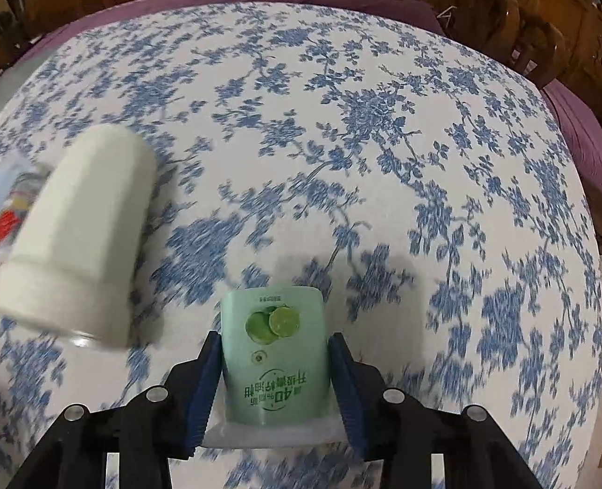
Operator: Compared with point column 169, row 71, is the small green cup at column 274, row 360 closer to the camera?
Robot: Yes.
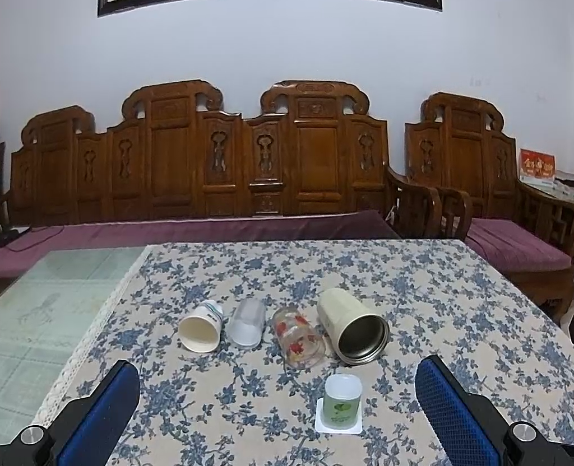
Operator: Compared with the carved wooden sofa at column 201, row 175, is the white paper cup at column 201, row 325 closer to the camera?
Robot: Yes.
